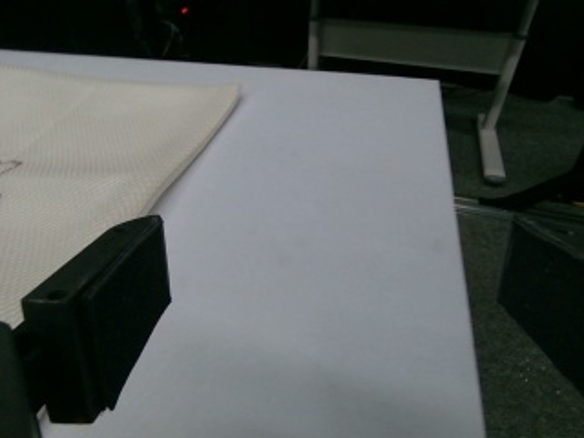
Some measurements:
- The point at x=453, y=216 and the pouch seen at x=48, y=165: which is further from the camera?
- The pouch seen at x=48, y=165
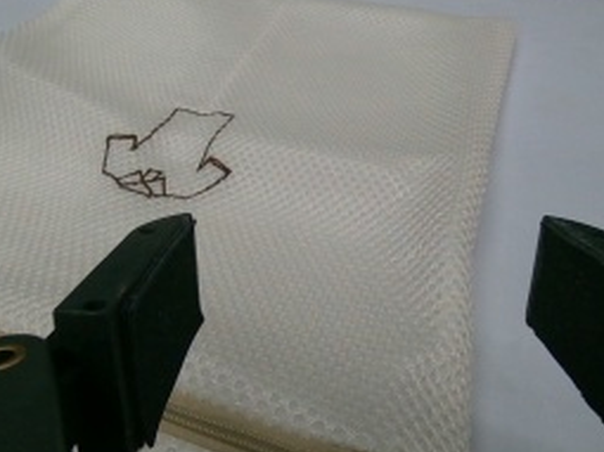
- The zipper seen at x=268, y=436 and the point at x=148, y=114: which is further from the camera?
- The point at x=148, y=114
